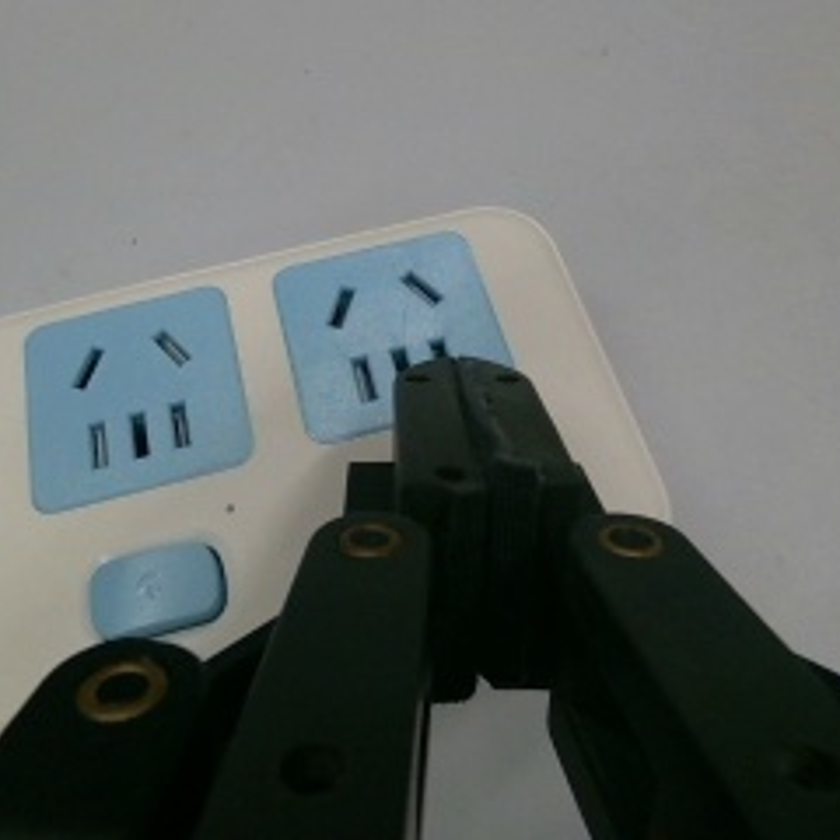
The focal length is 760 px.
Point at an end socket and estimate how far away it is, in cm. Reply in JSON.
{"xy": [393, 330], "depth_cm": 12.4}
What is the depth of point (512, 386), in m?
0.097
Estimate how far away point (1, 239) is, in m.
0.174
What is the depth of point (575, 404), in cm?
11.8
